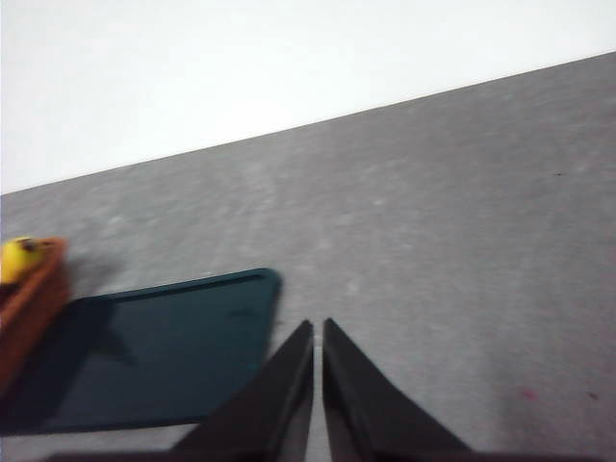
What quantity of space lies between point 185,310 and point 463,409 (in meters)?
0.278

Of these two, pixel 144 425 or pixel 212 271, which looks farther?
pixel 212 271

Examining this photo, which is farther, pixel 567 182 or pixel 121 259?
pixel 121 259

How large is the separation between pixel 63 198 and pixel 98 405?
0.517 m

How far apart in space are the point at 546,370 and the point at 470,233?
15.1 centimetres

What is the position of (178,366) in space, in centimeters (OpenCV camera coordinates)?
(-12.0, 12.0, 38.3)

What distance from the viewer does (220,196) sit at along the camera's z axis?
2.005ft

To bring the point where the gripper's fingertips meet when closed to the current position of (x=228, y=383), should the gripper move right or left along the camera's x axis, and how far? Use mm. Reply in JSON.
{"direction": "left", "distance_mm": 71}

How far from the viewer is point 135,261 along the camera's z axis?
1.776ft

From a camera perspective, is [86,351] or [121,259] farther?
[121,259]

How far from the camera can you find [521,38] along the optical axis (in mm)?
613

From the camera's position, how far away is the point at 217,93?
70.9 cm

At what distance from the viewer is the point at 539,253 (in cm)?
36.8

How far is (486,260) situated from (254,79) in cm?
47.5

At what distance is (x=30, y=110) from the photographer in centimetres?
76.0

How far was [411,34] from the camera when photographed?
0.625 metres

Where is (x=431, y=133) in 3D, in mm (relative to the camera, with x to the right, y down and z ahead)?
(155, -129, 580)

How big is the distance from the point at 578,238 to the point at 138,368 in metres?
0.403

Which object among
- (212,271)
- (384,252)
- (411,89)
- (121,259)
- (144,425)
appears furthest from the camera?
(411,89)

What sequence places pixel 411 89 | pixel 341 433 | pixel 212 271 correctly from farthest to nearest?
pixel 411 89 > pixel 212 271 > pixel 341 433

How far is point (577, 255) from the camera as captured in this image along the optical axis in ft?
1.169

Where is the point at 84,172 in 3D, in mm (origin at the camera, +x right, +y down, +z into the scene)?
(-440, -109, 831)

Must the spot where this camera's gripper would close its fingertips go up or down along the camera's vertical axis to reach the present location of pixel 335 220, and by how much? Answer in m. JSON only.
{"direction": "up", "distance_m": 0.040}

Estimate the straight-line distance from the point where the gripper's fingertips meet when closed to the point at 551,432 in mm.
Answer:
216

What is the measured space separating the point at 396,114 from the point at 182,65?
34.3 centimetres

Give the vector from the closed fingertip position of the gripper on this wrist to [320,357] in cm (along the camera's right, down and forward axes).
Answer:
(0.3, 7.4, 22.7)

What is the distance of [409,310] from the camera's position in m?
0.362
